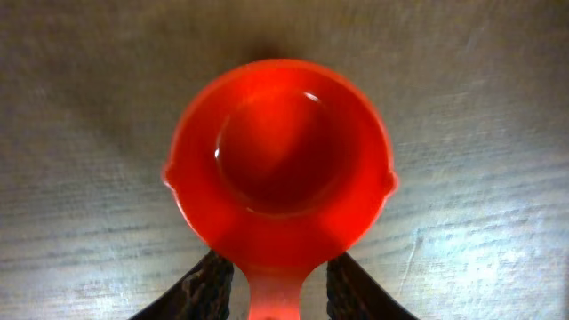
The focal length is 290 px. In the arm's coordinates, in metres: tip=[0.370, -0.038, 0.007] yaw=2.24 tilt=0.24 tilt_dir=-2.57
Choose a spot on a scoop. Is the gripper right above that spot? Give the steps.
Scoop: at (281, 179)
Spot straight below the gripper: (281, 262)
Offset right in the picture ≈ 0.000 m
Offset up in the picture ≈ 0.024 m
Picture right, in the arm's axes = (cos(yaw), sin(yaw)) = (cos(2.24), sin(2.24)) = (-0.620, 0.784)
Picture up, in the arm's axes = (-sin(yaw), cos(yaw)) = (-0.784, -0.620)
Move = offset right · picture right + offset up · picture up = 0.000 · (-0.620, 0.784) + 0.024 · (-0.784, -0.620) = (-0.019, -0.015) m
Target = tip + move = (0.370, -0.038) + (-0.019, -0.015) = (0.351, -0.053) m
Distance to move = √((-0.019)² + (-0.015)²) = 0.024 m
Lined up (within 0.02 m)? 0.024 ≥ 0.02, so no
